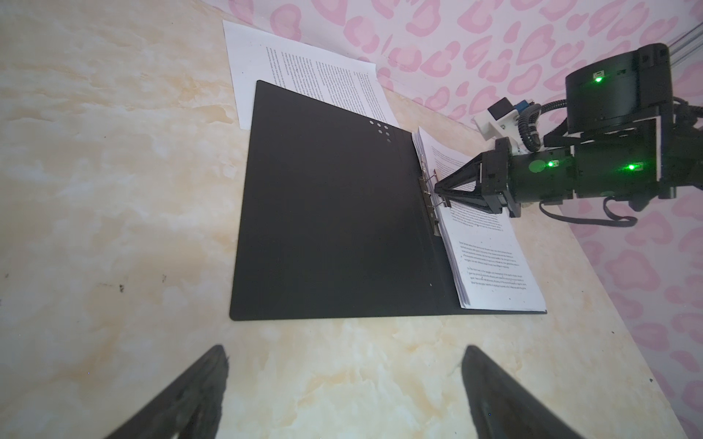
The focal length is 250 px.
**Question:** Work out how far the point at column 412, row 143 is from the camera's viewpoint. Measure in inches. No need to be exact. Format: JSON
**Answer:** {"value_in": 18}

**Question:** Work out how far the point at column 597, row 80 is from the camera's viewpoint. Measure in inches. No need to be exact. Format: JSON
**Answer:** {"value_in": 9}

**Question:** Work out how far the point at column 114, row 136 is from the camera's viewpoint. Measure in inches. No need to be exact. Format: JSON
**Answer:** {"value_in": 9}

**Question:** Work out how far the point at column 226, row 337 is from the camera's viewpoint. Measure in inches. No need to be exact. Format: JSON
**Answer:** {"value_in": 8}

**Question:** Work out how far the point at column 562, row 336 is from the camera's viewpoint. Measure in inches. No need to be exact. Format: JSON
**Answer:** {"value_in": 16}

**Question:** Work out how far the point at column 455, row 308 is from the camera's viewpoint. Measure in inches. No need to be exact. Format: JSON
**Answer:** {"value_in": 13}

